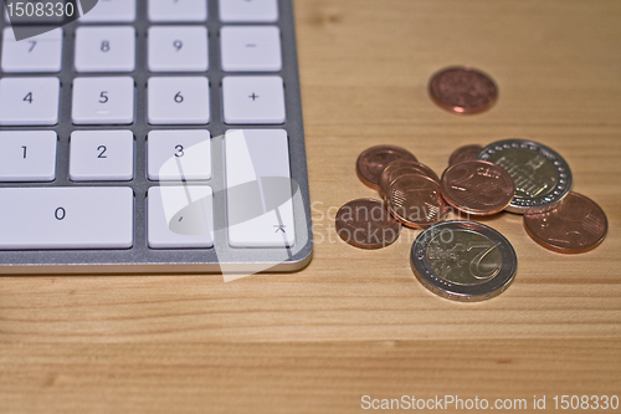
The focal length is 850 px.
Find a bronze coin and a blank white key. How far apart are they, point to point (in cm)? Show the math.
Bronze coin: pixel (569, 225), depth ~ 21.2 cm
Blank white key: pixel (258, 189), depth ~ 20.6 cm
Difference in the image plane ~ 7.8 cm
Depth difference = 21.2 - 20.6 = 0.6 cm
Straight-line distance = sqrt(difference in the image plane**2 + depth difference**2) = sqrt(7.8**2 + 0.6**2) = 7.8 cm
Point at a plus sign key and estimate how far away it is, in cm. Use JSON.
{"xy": [253, 100], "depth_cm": 21.8}
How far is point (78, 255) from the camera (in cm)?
19.8
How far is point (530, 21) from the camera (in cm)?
25.8
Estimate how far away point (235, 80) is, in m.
0.222
